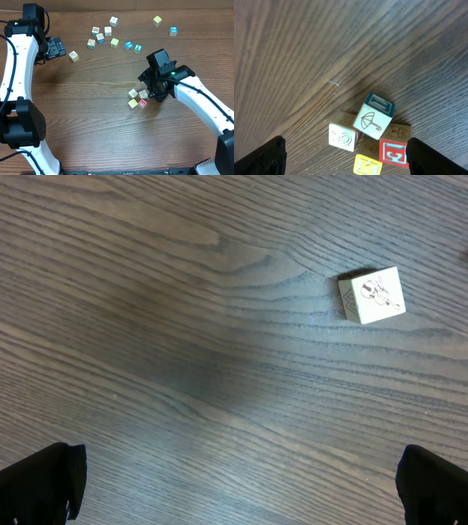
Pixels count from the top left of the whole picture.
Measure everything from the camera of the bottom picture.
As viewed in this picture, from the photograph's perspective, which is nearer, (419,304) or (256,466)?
(419,304)

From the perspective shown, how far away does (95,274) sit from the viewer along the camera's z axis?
0.234m

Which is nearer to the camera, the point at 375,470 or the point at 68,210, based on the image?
the point at 68,210

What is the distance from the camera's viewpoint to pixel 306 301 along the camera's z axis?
9.28 inches

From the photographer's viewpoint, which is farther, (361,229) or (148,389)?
(148,389)

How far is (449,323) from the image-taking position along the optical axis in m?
0.237

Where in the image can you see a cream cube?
(372, 295)

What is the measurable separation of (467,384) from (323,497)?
0.476 feet

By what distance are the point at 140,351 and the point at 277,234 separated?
134mm

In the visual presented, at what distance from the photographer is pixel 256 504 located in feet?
0.876

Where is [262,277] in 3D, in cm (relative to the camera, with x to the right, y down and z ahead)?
(2.1, -5.3, 23.3)

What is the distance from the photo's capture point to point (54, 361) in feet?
0.808

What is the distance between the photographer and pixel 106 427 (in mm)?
256

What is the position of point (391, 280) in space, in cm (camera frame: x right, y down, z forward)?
(10.0, -4.4, 20.2)

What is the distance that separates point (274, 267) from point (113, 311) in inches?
4.92

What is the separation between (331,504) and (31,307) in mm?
289

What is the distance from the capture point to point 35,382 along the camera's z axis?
25.0 centimetres

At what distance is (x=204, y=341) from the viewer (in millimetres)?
242
